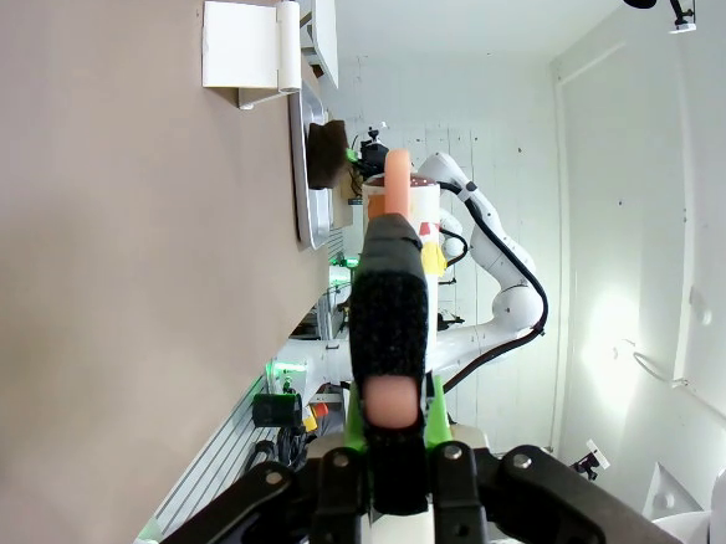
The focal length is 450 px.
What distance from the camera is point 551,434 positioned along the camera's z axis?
3.90m

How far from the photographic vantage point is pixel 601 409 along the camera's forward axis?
303.8 centimetres

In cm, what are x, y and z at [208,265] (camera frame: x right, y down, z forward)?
(-15.9, -0.8, 44.1)

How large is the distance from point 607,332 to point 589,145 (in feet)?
4.77

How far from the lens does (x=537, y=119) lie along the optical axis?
11.717 ft

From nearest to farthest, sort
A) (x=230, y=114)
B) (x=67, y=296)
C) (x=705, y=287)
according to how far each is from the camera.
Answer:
(x=67, y=296) < (x=230, y=114) < (x=705, y=287)

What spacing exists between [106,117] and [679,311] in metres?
2.75

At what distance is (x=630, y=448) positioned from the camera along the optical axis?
2531 millimetres

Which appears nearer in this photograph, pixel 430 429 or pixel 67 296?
pixel 430 429

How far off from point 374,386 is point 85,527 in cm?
23.1

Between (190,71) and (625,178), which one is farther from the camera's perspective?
(625,178)

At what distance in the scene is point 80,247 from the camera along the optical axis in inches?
9.25

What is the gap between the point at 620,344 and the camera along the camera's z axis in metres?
2.78

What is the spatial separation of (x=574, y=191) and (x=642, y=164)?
1.01 metres

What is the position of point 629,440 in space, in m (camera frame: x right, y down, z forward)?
(1.842, 1.152, 2.563)

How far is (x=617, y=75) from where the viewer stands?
2566 mm

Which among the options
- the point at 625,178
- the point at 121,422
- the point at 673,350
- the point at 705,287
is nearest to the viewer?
the point at 121,422

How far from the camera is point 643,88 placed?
228.8 centimetres

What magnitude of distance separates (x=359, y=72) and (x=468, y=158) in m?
1.20

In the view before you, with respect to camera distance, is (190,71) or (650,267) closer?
(190,71)

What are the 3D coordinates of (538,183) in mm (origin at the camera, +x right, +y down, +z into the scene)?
(1521, -784, 3642)

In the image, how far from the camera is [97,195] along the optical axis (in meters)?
0.25

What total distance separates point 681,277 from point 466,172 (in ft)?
6.67
